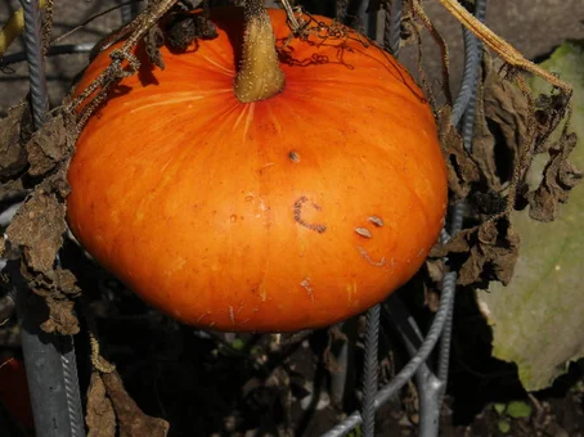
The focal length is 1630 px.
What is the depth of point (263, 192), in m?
1.08
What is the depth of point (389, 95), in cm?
115.1
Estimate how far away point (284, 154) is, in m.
1.09
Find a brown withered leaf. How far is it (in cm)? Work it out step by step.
Location: (44, 251)
Edge pixels: (37, 187), (58, 332)
Apparent span = sqrt((58 - 37)^2 + (332 - 187)^2) = 147 px
Physical span: about 9.7 cm
Depth = focal length * physical span / apparent span = 1630 * 9.7 / 147 = 107.6 cm
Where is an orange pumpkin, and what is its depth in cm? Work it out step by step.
Location: (261, 181)
Edge pixels: (71, 189), (444, 174)
Apparent span = sqrt((444 - 71)^2 + (189 - 174)^2) = 373 px
Physical span: about 25.4 cm
Depth = focal length * physical span / apparent span = 1630 * 25.4 / 373 = 111.0 cm
